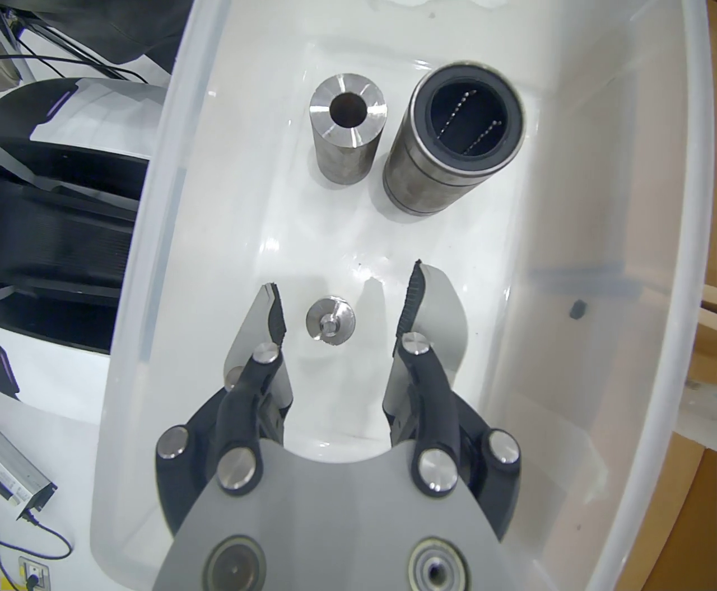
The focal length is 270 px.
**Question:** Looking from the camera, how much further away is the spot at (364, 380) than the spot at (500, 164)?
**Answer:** 7.4 centimetres

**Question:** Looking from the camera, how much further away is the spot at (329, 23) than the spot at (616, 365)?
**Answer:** 5.9 centimetres

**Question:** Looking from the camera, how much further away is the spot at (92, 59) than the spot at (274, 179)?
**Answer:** 22.3 centimetres

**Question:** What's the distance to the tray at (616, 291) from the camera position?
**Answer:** 11.0 centimetres

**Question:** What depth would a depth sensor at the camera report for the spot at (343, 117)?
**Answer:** 13.6 centimetres

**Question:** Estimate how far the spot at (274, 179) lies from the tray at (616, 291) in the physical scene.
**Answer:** 19.6 centimetres

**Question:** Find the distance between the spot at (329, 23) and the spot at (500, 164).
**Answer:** 15.1 centimetres

